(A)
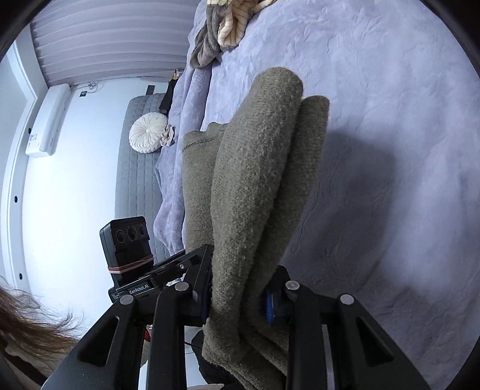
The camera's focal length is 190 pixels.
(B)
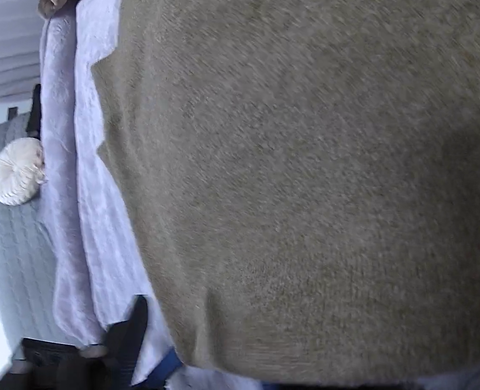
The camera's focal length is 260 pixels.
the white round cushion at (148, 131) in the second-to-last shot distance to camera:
4 feet
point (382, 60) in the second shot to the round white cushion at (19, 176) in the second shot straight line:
5 feet
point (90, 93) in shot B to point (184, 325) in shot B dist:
1 foot
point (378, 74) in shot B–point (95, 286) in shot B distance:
2 feet
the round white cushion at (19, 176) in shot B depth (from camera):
3 feet
